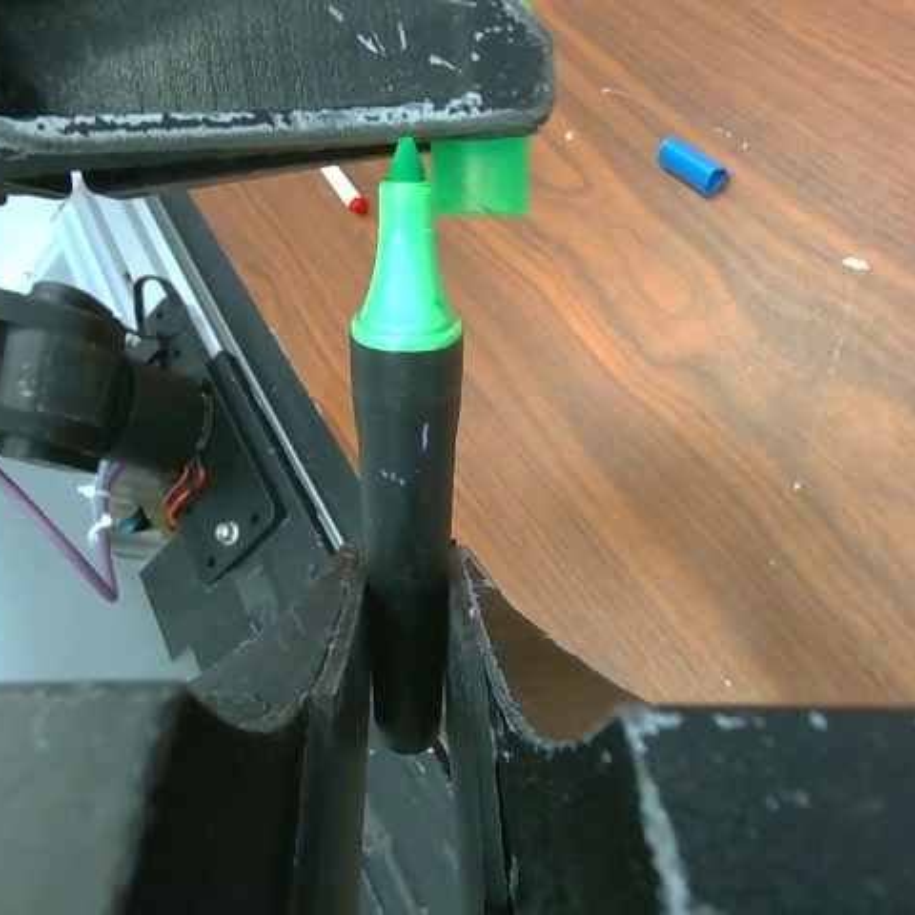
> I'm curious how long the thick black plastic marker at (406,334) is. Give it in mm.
Approximately 99mm.
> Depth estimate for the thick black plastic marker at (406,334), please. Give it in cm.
Approximately 10.0cm.
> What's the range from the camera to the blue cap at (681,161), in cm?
Approximately 32.2cm.
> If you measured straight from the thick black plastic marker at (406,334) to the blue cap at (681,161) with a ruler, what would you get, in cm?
Approximately 27.6cm.
